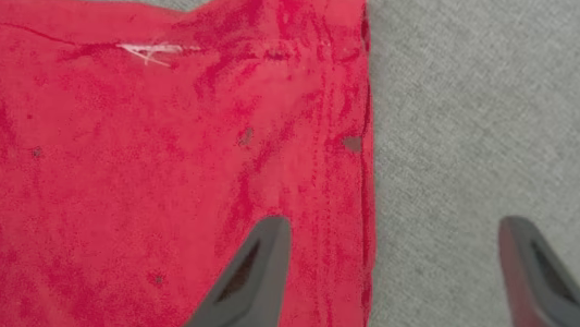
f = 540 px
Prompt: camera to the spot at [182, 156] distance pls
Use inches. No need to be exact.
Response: Around 8 inches

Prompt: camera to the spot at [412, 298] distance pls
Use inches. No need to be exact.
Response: Around 8 inches

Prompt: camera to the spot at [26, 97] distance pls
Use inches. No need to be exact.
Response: Around 8 inches

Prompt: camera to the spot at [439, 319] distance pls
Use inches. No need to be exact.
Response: Around 8 inches

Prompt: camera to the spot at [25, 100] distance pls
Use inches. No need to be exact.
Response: Around 8 inches

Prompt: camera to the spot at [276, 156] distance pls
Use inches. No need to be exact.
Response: Around 8 inches

